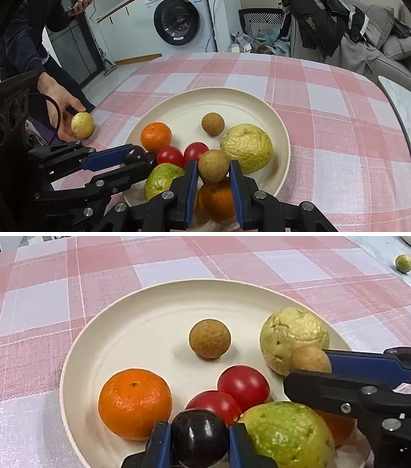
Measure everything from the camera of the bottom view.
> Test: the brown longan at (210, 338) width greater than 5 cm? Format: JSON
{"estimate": false}
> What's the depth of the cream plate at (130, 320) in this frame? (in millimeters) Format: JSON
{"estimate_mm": 218}
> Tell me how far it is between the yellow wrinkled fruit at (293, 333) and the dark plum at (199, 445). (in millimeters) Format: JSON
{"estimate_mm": 97}
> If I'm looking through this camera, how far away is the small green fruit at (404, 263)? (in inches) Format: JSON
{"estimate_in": 23}
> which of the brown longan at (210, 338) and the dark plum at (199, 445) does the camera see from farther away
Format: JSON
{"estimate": "brown longan"}
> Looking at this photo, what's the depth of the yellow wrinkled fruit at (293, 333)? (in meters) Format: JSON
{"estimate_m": 0.17}
